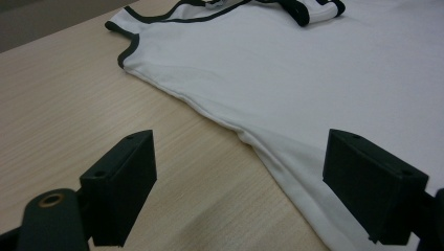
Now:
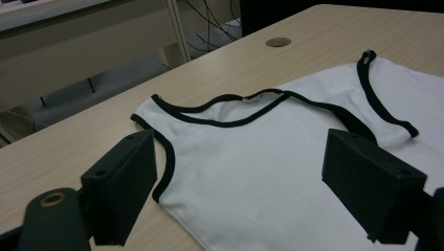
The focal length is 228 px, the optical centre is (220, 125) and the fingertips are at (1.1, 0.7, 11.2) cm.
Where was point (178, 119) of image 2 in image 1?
[147, 22]
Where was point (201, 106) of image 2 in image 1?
[168, 10]
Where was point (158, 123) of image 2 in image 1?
[129, 27]
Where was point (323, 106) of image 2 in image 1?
[273, 1]
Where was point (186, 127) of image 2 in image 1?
[154, 24]
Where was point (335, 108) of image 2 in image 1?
[283, 0]
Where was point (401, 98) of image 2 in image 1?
out of view
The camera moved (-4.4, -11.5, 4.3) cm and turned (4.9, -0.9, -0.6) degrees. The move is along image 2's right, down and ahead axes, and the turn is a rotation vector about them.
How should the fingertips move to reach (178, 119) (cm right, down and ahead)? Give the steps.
Match in image 1: (147, 22)
Lens distortion: small
Corrected for the turn = (147, 22) rotated by (-4.9, 0.9, 0.6) degrees = (154, 44)
Disparity in y = 44 − 119 = -75 px
Pixels from centre = 44 − 125 = -81 px
Depth = (focal length × move down − pixels from centre × move ahead) / disparity = (228 × (-11.5) − (-81) × 4.3) / (-75) = (-2622 − (-348.3)) / (-75) = -2273.7 / (-75) = 30.3 cm
Right of the camera = (x − centre x) × depth / focal length = (178 − 220) × 30.3 / 228 = -5.6 cm
Down from the camera = (y − centre y) × depth / focal length = (119 − 125) × 30.3 / 228 = -0.8 cm
Offset = (right, down, depth) − fingertips = (-5.6, -0.8, 30.3) − (1.1, 0.7, 11.2) = (-6.7, -1.5, 19.1) cm
Would closing now pinch that exact spot? no
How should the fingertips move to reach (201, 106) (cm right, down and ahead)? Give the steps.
Match in image 1: (168, 10)
Lens distortion: small
Corrected for the turn = (168, 10) rotated by (-4.9, 0.9, 0.6) degrees = (175, 33)
Disparity in y = 33 − 106 = -73 px
Pixels from centre = 33 − 125 = -92 px
Depth = (focal length × move down − pixels from centre × move ahead) / disparity = (228 × (-11.5) − (-92) × 4.3) / (-73) = (-2622 − (-395.6)) / (-73) = -2226.4 / (-73) = 30.5 cm
Right of the camera = (x − centre x) × depth / focal length = (201 − 220) × 30.5 / 228 = -2.5 cm
Down from the camera = (y − centre y) × depth / focal length = (106 − 125) × 30.5 / 228 = -2.5 cm
Offset = (right, down, depth) − fingertips = (-2.5, -2.5, 30.5) − (1.1, 0.7, 11.2) = (-3.6, -3.2, 19.3) cm
Would closing now pinch that exact spot? no
